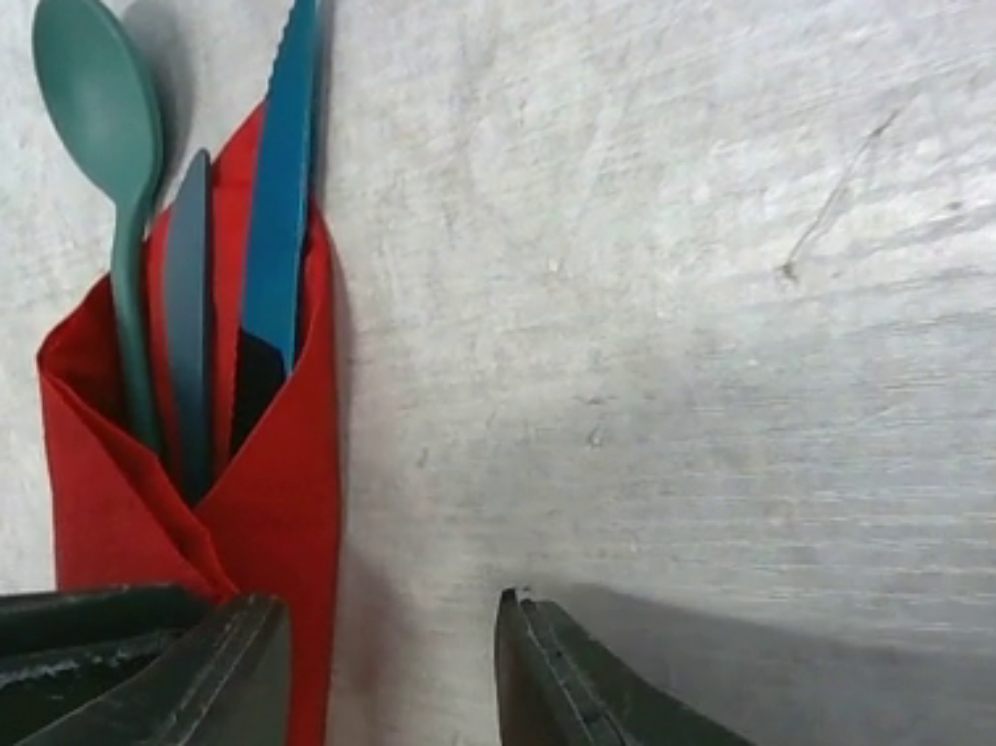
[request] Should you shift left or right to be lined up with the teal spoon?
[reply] left
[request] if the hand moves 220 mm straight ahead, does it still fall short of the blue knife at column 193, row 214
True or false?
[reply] false
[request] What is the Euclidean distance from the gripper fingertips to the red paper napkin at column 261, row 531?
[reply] 46 mm
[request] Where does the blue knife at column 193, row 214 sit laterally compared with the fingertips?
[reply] left 37 mm
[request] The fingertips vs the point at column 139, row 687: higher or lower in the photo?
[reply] higher
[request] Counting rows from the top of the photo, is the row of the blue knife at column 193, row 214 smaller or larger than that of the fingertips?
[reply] smaller
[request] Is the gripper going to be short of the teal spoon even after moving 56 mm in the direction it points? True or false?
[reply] true
